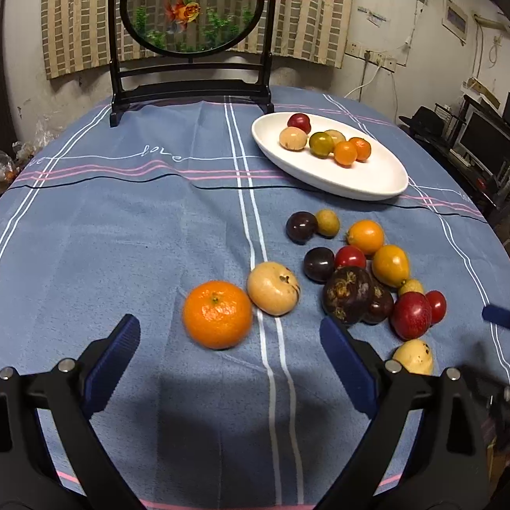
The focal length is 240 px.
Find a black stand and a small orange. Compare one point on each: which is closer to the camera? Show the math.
Black stand: at (258, 91), depth ≈ 47.5 cm
Small orange: at (217, 310), depth ≈ 14.2 cm
Comparison: 14.2 < 47.5
Closer to the camera: small orange
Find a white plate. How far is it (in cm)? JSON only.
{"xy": [380, 177], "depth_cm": 31.4}
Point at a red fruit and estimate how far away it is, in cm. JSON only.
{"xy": [410, 319], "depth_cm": 14.3}
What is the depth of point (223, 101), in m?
0.506
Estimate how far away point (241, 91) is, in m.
0.474
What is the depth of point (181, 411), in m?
0.125
